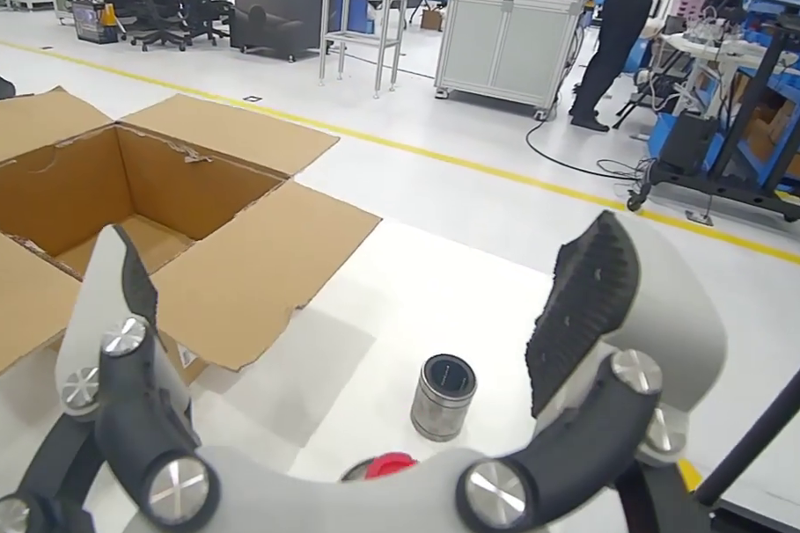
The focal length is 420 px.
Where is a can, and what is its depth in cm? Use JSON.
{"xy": [446, 385], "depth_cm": 38.9}
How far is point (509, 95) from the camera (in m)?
3.302
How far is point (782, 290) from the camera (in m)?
1.646
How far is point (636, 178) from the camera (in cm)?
247.4
